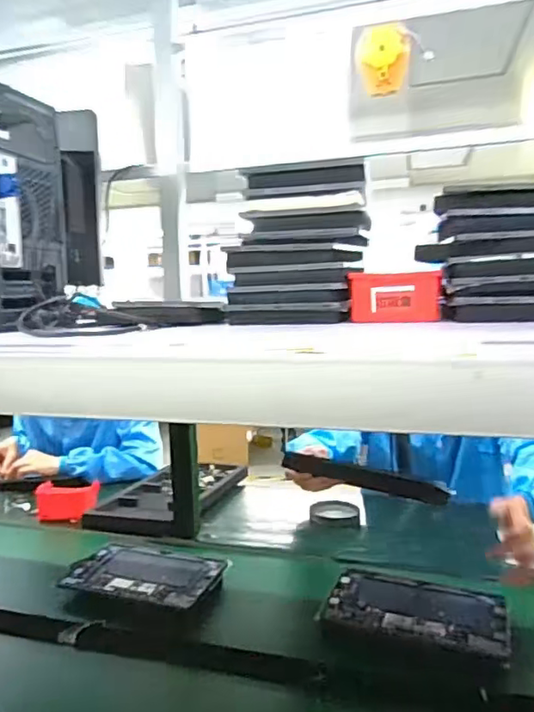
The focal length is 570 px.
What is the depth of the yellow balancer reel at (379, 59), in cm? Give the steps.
Edge pixels: (383, 24), (383, 97)
True span ≈ 13.4 cm
Span in the image = 97 - 24 = 73 px
Depth = focal length · true span / span in the image = 570 · 13.4 / 73 = 104.6 cm
